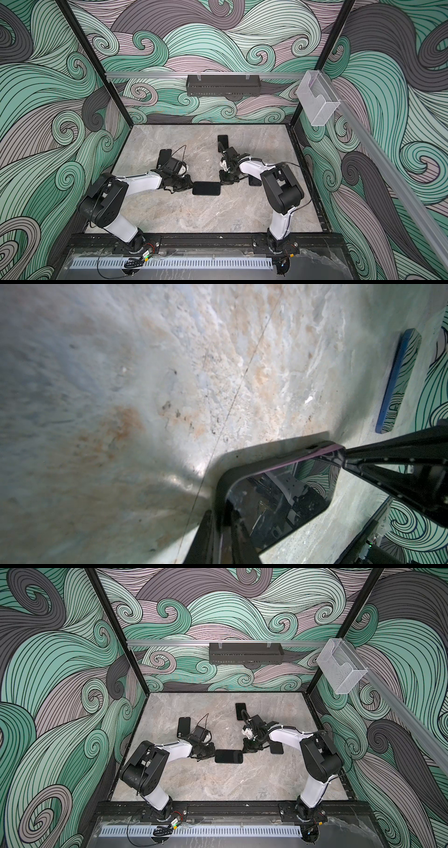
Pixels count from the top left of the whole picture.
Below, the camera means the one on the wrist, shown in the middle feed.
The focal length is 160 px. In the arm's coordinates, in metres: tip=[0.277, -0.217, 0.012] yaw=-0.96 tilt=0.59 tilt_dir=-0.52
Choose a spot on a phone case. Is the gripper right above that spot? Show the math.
Phone case: pixel (266, 461)
Where the gripper would land: (219, 519)
Offset right in the picture: about 0.040 m
Offset up in the picture: about 0.024 m
Picture right, in the arm's axes = (cos(yaw), sin(yaw)) = (cos(-0.96), sin(-0.96)) = (0.574, -0.819)
Picture up, in the arm's axes = (-sin(yaw), cos(yaw)) = (0.819, 0.574)
Move = offset right * picture right + offset up * picture up = 0.040 * (0.574, -0.819) + 0.024 * (0.819, 0.574) = (0.043, -0.019) m
Goal = tip + move = (0.277, -0.217) + (0.043, -0.019) = (0.320, -0.236) m
Length of the move = sqrt(0.043^2 + (-0.019)^2) = 0.047 m
Lined up (within 0.02 m)? 0.047 >= 0.02, so no
